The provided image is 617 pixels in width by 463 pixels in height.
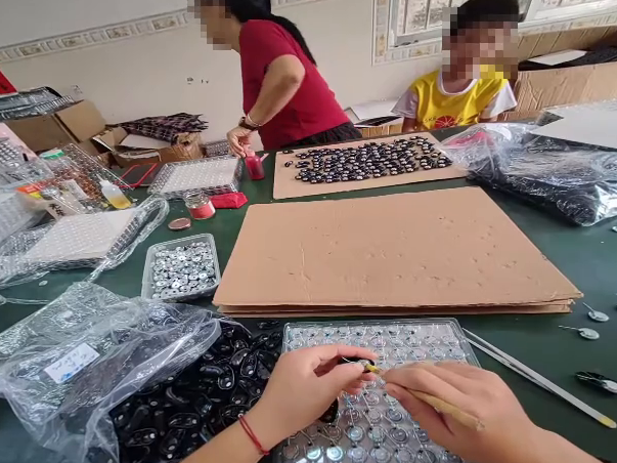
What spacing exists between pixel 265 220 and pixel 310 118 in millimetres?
596

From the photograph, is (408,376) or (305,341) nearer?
(408,376)

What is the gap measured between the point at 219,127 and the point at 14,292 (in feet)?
6.215

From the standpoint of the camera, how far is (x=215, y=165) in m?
0.820

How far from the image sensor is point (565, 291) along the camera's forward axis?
0.368m

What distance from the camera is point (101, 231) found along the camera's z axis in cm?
60.8

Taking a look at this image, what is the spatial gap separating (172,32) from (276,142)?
141.8cm

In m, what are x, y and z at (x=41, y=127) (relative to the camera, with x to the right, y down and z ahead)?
(-1.474, -0.751, 1.676)

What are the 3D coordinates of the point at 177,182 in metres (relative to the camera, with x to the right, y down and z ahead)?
(-0.326, -0.159, 0.771)

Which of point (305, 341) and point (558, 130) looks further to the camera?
point (558, 130)

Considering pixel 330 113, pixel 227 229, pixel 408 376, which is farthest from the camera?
pixel 330 113

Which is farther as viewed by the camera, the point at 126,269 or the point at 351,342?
the point at 126,269

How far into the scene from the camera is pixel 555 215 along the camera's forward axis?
54.7cm

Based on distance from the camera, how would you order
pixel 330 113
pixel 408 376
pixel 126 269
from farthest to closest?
pixel 330 113 → pixel 126 269 → pixel 408 376

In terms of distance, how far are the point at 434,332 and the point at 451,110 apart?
3.998ft

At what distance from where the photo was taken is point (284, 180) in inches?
30.17

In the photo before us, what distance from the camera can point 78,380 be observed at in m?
0.296

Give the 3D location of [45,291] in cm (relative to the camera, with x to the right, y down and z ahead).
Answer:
(-46.5, 14.0, 50.5)

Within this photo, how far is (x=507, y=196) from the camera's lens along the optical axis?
60.4 cm

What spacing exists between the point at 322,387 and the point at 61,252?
0.585 metres

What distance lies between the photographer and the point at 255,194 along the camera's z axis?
75.6cm

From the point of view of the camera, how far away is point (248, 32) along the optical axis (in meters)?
0.830

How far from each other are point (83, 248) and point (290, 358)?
1.709 ft
